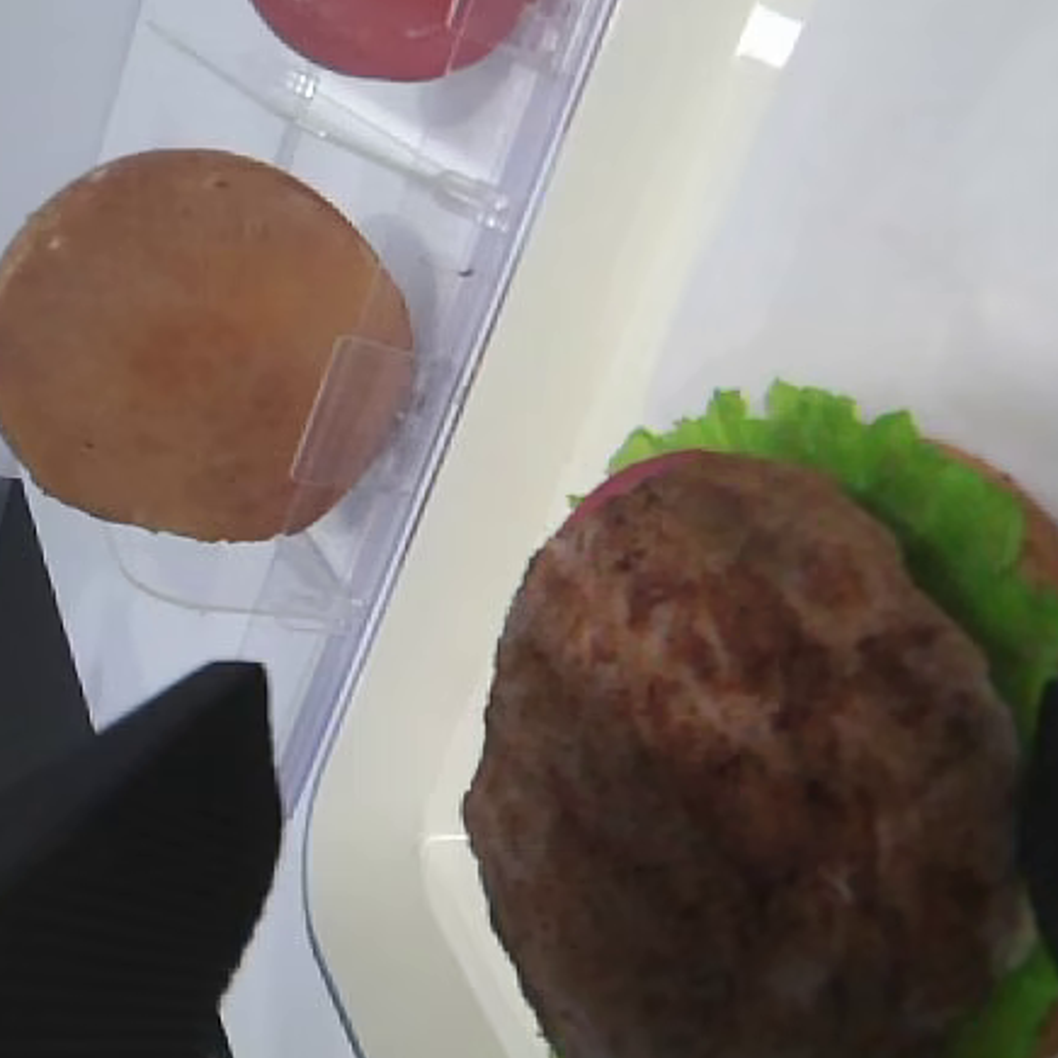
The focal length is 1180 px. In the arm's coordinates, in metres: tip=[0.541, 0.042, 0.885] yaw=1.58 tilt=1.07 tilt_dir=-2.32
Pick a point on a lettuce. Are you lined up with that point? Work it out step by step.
Lettuce: pixel (957, 522)
Going straight down, the gripper lands at: (712, 730)
Gap right in the picture: about 0.006 m
Gap up in the picture: about 0.027 m
Picture right, in the arm's axes = (cos(yaw), sin(yaw)) = (cos(1.58), sin(1.58)) = (-0.009, 1.000)
Picture up, in the arm's axes = (-sin(yaw), cos(yaw)) = (-1.000, -0.009)
Move = gap right * picture right + gap up * picture up = 0.006 * (-0.009, 1.000) + 0.027 * (-1.000, -0.009) = (-0.027, 0.006) m
Goal = tip + move = (0.541, 0.042) + (-0.027, 0.006) = (0.514, 0.048) m
Length of the move = sqrt((-0.027)^2 + 0.006^2) = 0.028 m
Lined up (within 0.02 m)? 0.028 >= 0.02, so no
